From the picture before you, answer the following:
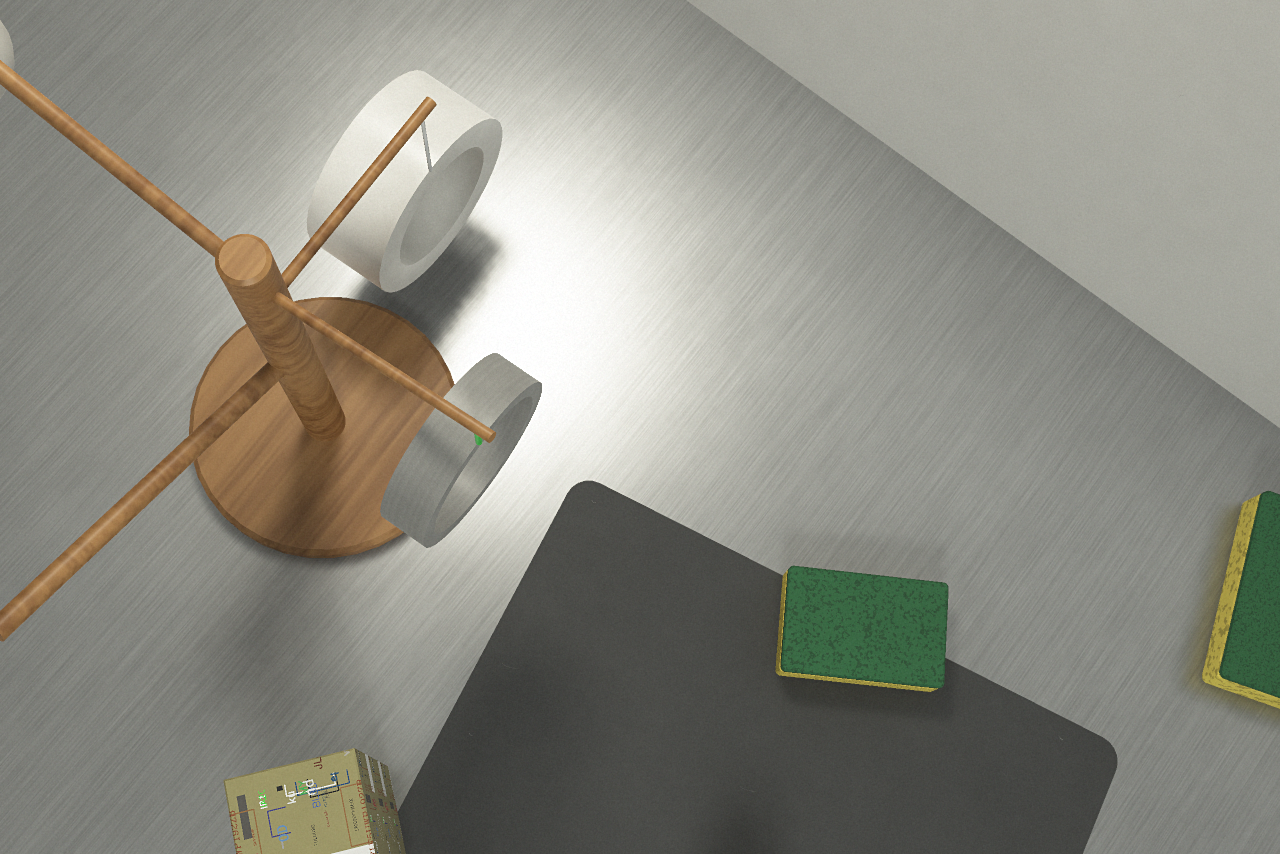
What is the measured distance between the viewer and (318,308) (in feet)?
2.964

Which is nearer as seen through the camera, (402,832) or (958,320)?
(402,832)

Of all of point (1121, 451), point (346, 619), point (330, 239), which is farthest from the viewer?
point (1121, 451)

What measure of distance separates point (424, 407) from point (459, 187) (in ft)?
0.422

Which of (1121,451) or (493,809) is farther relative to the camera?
(1121,451)

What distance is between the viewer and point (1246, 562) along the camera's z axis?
88.2 centimetres

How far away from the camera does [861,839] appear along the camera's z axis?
2.805 feet

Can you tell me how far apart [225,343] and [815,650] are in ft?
1.261

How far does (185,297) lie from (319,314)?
8.4cm

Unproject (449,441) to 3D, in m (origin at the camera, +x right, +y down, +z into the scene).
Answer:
(-0.082, 0.006, 0.657)

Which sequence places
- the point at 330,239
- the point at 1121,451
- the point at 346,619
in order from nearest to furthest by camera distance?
1. the point at 330,239
2. the point at 346,619
3. the point at 1121,451

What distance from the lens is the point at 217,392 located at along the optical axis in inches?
34.89

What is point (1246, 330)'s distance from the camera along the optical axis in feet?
2.872

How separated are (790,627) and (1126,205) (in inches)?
11.85

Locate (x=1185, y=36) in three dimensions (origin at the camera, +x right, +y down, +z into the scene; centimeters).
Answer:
(25.5, -18.2, 71.6)

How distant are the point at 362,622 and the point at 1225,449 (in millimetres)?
526

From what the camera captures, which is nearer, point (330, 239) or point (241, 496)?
point (330, 239)

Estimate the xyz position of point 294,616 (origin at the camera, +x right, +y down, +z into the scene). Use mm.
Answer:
(-196, 107, 869)

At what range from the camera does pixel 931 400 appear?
927 millimetres

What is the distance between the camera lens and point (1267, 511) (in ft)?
2.917

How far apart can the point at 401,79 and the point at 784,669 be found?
1.250ft

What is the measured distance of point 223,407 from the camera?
0.734m

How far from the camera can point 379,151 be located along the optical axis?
78.2cm
